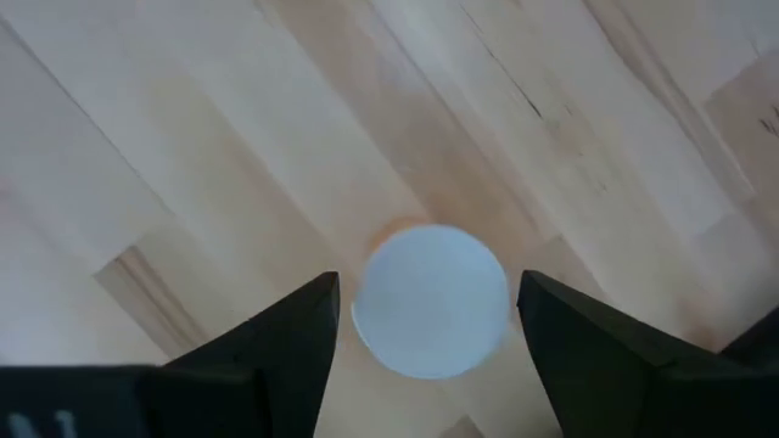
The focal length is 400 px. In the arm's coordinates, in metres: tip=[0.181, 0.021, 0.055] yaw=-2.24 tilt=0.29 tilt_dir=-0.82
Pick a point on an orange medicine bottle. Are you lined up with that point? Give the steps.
Orange medicine bottle: at (429, 302)
Where the gripper would land: (432, 287)
Gap right in the image ≈ 0.000 m
Gap up in the image ≈ -0.004 m
Image right, in the arm's axes = (cos(yaw), sin(yaw)) = (cos(-2.24), sin(-2.24)) = (-0.620, -0.784)
Image up, in the arm's axes = (-sin(yaw), cos(yaw)) = (0.784, -0.620)
Move = gap right × image right + gap up × image up = 0.000 × (-0.620, -0.784) + (-0.004) × (0.784, -0.620) = (-0.003, 0.002) m
Target = tip + move = (0.181, 0.021) + (-0.003, 0.002) = (0.178, 0.023) m
Length of the move = √((-0.003)² + 0.002²) = 0.004 m
Lined up (within 0.02 m)? 0.004 < 0.02, so yes
